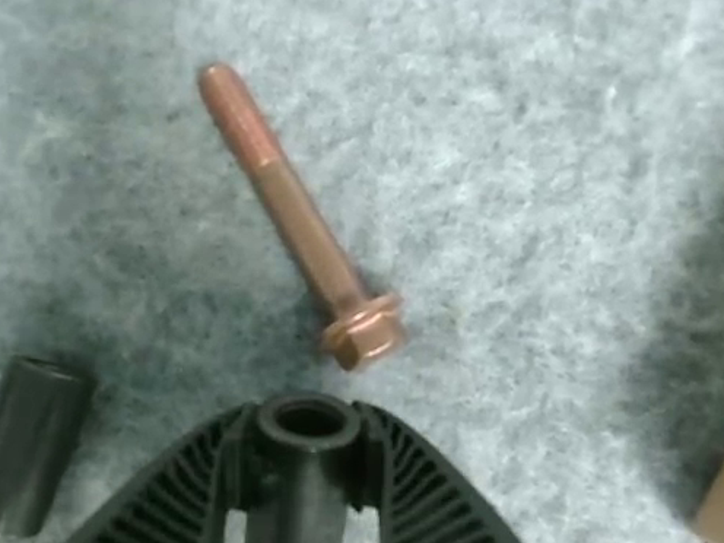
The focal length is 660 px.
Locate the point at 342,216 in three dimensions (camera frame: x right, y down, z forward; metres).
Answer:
(-0.004, -0.012, 0.145)

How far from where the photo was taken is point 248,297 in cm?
14.2

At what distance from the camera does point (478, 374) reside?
0.14m

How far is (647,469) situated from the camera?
0.442ft

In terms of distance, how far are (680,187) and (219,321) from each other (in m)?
0.10

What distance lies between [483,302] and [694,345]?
0.04m

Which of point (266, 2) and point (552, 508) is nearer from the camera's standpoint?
point (552, 508)

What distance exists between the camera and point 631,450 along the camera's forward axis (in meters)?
0.14

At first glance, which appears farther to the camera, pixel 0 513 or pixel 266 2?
pixel 266 2

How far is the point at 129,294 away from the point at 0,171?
4.1cm

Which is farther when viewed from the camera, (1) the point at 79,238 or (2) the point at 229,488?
(1) the point at 79,238

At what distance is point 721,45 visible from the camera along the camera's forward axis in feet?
0.50

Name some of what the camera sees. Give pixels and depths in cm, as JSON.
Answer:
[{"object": "sleeve", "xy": [294, 534], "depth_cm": 10.8}]

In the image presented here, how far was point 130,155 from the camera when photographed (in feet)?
0.49

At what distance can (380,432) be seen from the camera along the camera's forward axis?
11.2cm

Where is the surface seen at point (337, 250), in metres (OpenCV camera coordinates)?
(-0.005, -0.004, 0.138)

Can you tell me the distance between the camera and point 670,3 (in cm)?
15.4

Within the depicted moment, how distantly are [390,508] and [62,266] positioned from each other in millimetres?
92
